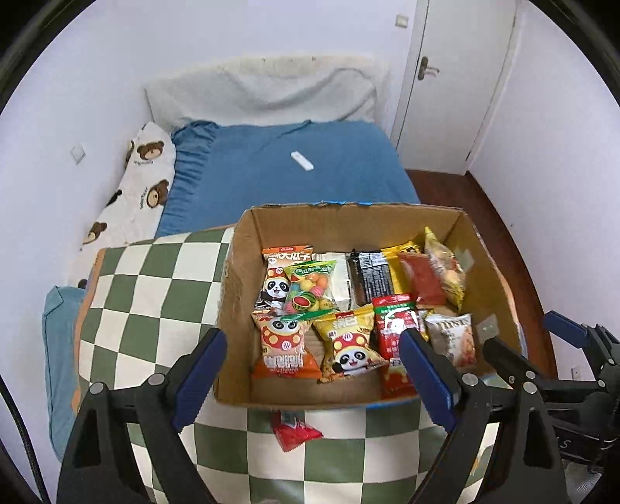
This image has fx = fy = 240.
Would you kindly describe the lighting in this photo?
The room is brightly and fairly evenly lit.
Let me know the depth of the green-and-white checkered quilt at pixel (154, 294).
Approximately 0.340 metres
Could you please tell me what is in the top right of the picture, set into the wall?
A white door
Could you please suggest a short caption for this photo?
Robot arms around a box of snacks
